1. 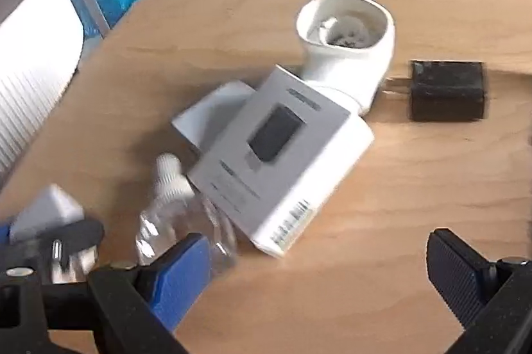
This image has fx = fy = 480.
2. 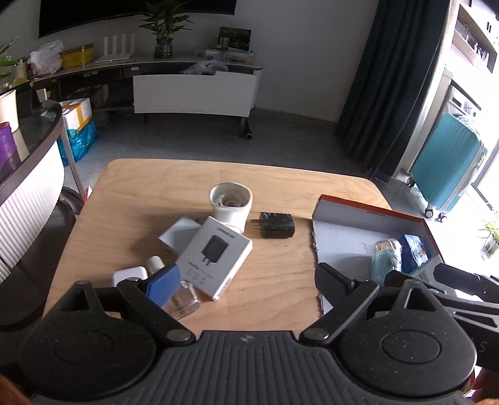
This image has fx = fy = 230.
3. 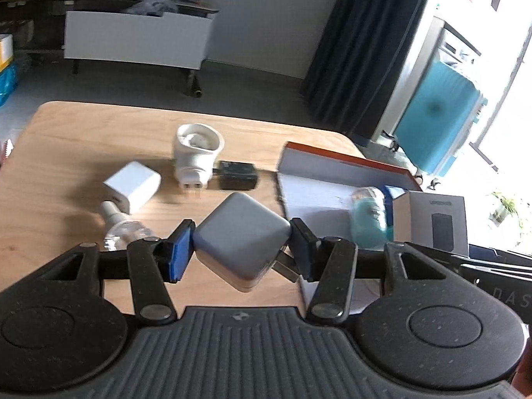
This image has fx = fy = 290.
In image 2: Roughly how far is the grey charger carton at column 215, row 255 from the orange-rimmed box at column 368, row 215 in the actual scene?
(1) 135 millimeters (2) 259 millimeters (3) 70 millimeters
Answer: 2
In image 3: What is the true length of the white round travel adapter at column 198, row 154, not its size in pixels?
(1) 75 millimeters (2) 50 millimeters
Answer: 1
